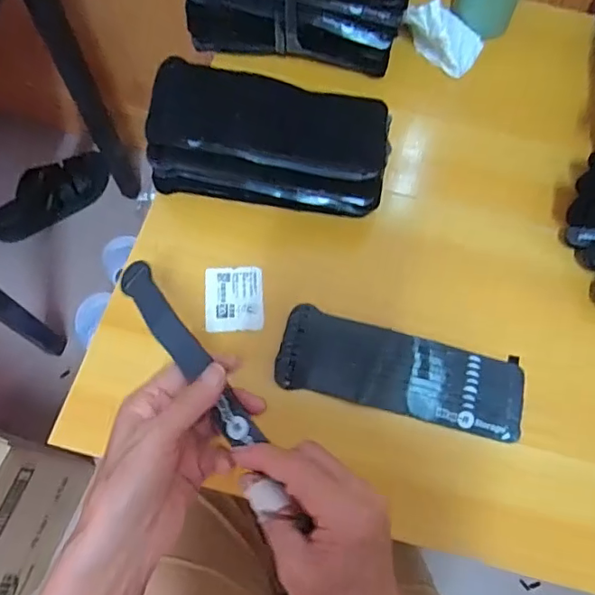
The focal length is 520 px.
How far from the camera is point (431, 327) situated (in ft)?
1.49

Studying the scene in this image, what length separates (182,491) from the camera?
301 millimetres

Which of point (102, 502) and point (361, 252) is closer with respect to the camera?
point (102, 502)

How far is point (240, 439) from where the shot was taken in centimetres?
29.8

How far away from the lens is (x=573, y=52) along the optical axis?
0.57 meters

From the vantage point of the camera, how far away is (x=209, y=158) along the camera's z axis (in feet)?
1.48

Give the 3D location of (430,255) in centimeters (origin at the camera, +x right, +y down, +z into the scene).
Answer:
(12.6, -3.9, 49.0)

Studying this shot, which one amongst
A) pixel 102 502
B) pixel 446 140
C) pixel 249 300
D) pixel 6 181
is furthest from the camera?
pixel 6 181

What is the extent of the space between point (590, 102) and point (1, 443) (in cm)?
74.8

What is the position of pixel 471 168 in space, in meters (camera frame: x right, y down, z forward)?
(0.174, -0.128, 0.517)

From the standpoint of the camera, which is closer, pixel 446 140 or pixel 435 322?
pixel 435 322

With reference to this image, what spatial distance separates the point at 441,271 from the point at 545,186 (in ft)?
0.45

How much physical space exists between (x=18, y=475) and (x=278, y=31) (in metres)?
0.60

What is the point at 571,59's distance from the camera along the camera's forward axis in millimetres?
564

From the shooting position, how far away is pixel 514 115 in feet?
1.76

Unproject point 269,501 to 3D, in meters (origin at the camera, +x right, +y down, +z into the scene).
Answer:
(-0.015, 0.110, 0.273)

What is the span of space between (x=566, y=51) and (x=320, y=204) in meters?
0.34

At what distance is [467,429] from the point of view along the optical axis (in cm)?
40.6

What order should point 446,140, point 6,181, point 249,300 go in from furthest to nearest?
1. point 6,181
2. point 446,140
3. point 249,300

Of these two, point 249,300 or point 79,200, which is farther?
point 79,200

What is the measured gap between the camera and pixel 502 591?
2.625ft

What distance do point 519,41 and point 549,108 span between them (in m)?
0.09

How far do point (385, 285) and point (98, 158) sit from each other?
2.688 feet
